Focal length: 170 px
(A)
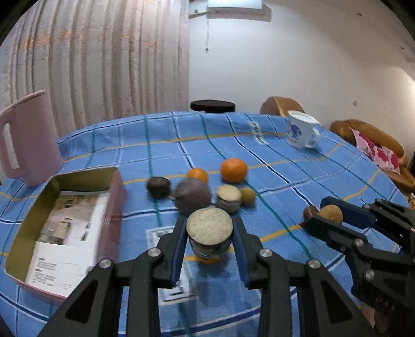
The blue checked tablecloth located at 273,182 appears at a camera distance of 28 centimetres.
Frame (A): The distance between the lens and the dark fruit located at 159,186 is 23 centimetres.
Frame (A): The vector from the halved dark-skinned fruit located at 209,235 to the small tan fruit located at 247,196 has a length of 14 centimetres.
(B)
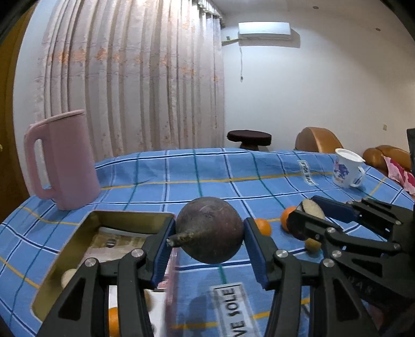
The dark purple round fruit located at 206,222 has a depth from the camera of 10 centimetres.
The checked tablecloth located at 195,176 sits 41 centimetres from the camera.
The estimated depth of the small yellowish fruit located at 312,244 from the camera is 18 centimetres.
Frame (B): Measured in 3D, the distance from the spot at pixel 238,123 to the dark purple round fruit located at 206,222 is 268 centimetres.
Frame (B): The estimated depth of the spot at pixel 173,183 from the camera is 39 centimetres.
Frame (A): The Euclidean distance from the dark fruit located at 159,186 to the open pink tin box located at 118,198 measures 6 centimetres.
